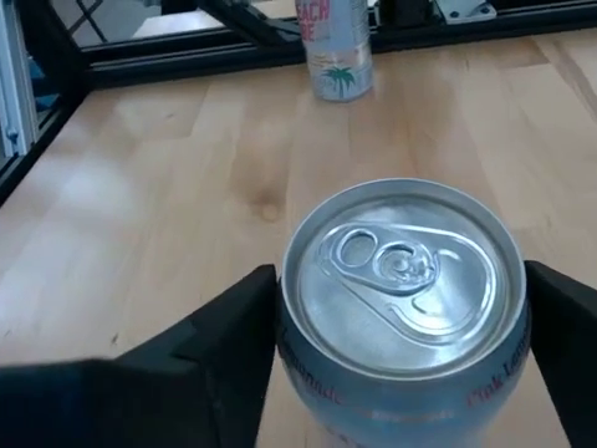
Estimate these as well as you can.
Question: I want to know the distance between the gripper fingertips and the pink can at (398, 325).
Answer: 2.4 cm.

